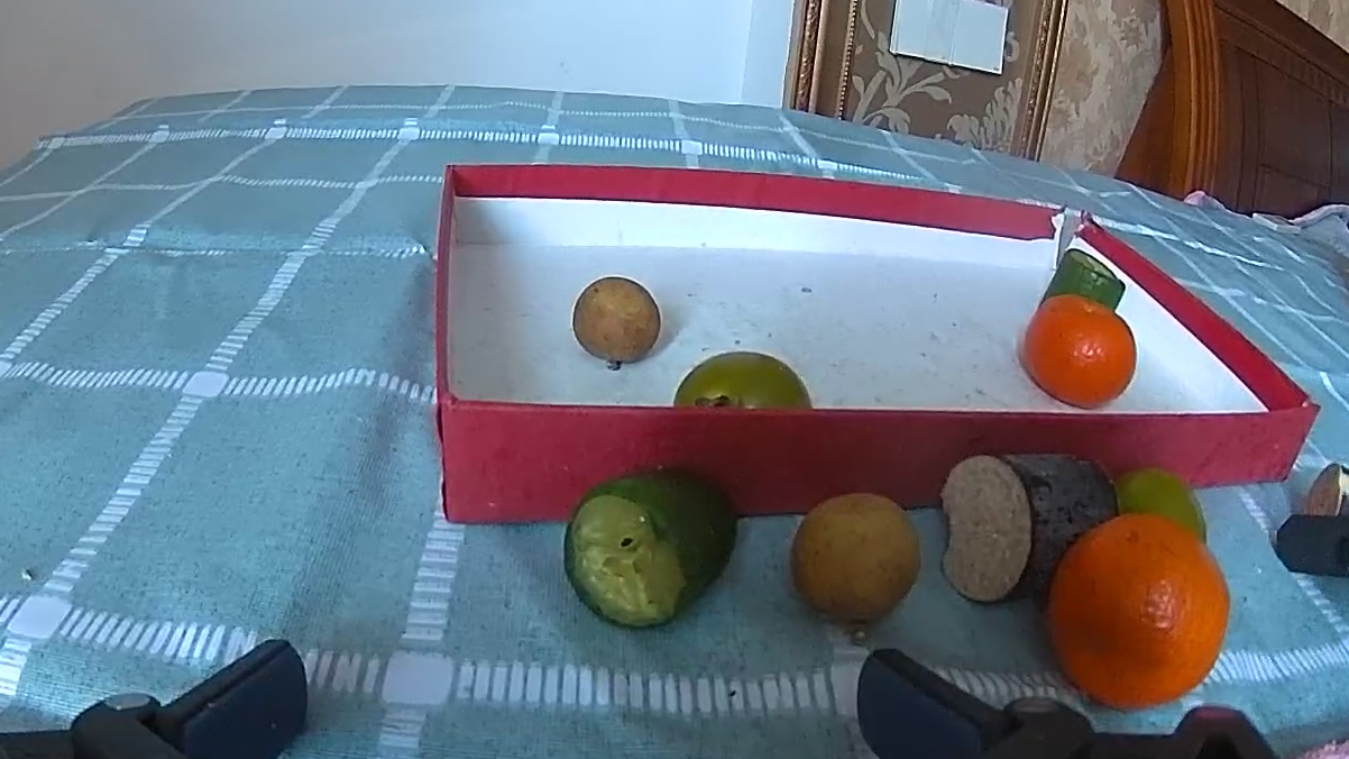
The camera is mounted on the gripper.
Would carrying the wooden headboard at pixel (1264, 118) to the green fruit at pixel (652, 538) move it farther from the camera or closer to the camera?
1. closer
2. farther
1.
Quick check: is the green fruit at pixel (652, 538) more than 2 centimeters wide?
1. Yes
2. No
1.
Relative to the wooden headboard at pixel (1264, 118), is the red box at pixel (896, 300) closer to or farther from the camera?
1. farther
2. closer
2.
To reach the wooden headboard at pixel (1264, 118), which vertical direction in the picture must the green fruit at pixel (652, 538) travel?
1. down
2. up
2.
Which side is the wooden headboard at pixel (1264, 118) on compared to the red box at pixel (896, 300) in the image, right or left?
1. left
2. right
2.
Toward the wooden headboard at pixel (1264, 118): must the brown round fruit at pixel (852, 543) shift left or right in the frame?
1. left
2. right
2.
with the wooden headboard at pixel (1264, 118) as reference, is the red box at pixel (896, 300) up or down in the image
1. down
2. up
1.
